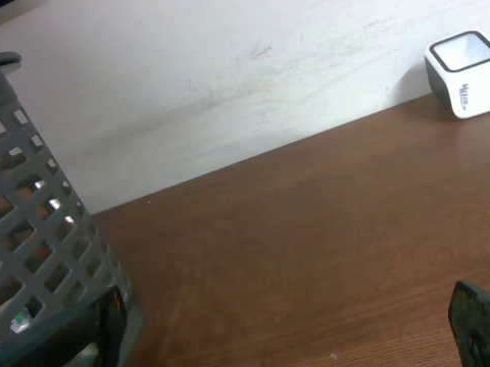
Question: how far left or right do the fingers have to go to be in line with the grey basket at (40,260)
Answer: 17.8 cm left

Question: Going 5 cm along the direction the fingers point: short of the grey basket at (40,260) still?
Answer: yes

